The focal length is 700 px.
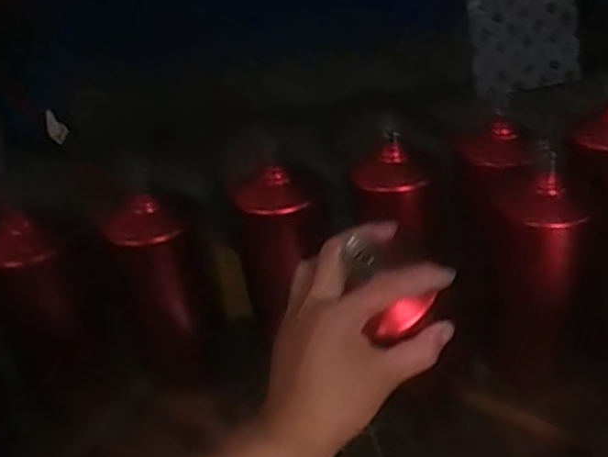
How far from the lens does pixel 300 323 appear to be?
425 millimetres

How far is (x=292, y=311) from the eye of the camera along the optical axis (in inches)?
17.10

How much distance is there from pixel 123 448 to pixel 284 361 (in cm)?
25.7

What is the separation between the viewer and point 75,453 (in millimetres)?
588

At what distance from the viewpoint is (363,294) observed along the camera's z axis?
0.412m

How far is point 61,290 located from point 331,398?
0.323 meters

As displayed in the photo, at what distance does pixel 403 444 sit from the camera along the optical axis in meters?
0.536

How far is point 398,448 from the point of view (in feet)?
1.749

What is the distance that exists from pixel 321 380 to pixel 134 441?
286 millimetres

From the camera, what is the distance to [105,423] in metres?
0.602

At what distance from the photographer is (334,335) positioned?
40.6 cm

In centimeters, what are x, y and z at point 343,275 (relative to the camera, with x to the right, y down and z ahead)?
(2.5, 3.0, 43.2)

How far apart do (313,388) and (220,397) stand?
0.272 meters

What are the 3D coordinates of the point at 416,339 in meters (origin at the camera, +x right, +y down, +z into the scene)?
(0.069, 0.068, 0.425)

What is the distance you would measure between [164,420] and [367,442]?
19.3cm

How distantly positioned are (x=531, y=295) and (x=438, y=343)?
0.551ft

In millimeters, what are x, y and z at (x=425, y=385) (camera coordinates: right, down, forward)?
(103, 134, 587)

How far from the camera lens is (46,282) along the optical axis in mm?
601
